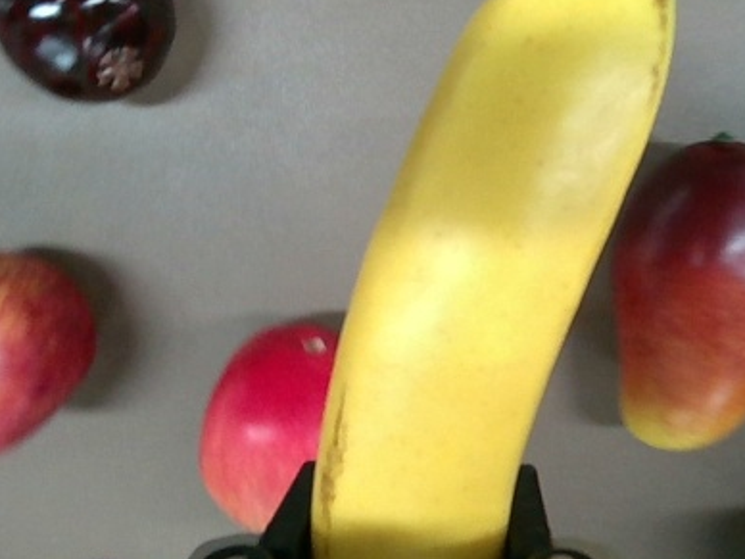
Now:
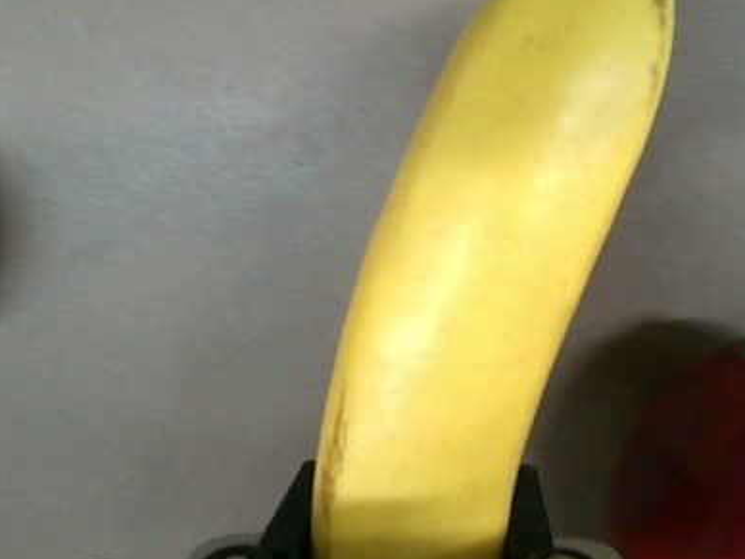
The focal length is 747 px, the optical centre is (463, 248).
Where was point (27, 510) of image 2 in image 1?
[199, 236]
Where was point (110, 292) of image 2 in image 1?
[290, 83]
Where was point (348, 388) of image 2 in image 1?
moved
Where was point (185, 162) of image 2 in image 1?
out of view
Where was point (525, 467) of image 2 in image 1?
on the gripper
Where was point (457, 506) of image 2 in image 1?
moved
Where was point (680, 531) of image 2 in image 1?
[663, 234]
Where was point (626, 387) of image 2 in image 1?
hidden
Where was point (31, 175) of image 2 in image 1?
out of view
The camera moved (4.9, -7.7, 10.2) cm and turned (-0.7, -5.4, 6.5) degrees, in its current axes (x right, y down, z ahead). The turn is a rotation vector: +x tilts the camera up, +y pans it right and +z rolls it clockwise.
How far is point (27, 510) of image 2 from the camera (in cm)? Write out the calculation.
Same point in image 1: (199, 236)
Lens distortion: small
Corrected for the turn = (199, 236) rotated by (0.7, 5.4, -6.5) degrees = (276, 253)
Disparity in y = 253 - 510 = -257 px
Pixels from centre = 253 - 248 = 5 px
Depth = (focal length * move down - pixels from centre * move ahead) / disparity = (747 * (-7.7) - 5 * 10.2) / (-257) = (-5751.9 - 51) / (-257) = -5802.9 / (-257) = 22.6 cm
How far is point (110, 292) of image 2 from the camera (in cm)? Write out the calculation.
Same point in image 1: (290, 83)
Lens distortion: small
Corrected for the turn = (290, 83) rotated by (0.7, 5.4, -6.5) degrees = (345, 93)
Disparity in x = 345 - 110 = 235 px
Pixels from centre = 345 - 463 = -118 px
Depth = (focal length * move right - pixels from centre * move ahead) / disparity = (747 * 4.9 - (-118) * 10.2) / 235 = (3660.3 - (-1203.6)) / 235 = 4863.9 / 235 = 20.7 cm
